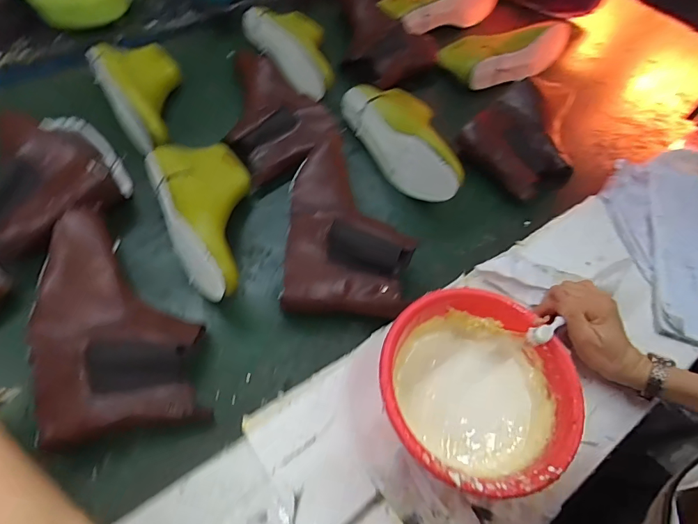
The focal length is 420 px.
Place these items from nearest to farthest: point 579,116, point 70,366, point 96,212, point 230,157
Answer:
1. point 70,366
2. point 96,212
3. point 230,157
4. point 579,116

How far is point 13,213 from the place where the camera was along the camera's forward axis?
0.506m

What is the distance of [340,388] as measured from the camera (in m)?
0.448

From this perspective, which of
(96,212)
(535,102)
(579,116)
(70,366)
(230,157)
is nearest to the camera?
(70,366)

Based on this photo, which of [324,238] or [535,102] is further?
[535,102]

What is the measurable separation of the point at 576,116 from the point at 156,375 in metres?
0.813

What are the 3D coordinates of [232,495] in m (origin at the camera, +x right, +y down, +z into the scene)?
(-0.108, 0.217, 0.389)

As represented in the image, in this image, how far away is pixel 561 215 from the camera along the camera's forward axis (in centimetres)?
61.3

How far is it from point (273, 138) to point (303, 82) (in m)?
0.152

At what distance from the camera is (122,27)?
0.790 m

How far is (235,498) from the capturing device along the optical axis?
0.388 metres

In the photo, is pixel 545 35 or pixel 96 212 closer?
pixel 96 212

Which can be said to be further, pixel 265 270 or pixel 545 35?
pixel 545 35

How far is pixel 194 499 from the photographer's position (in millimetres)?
384

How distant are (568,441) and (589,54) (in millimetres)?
935

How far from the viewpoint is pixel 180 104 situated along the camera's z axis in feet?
2.838

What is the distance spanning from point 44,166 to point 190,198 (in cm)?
18.6

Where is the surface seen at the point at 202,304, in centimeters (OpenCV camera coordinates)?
(-18.4, 5.3, 52.7)

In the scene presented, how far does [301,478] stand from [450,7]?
943 mm

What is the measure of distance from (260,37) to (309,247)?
0.518 meters

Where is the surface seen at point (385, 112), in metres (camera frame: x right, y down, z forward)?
(0.058, -0.235, 0.660)

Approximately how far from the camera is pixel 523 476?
0.363m

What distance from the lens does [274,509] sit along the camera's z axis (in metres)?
0.387
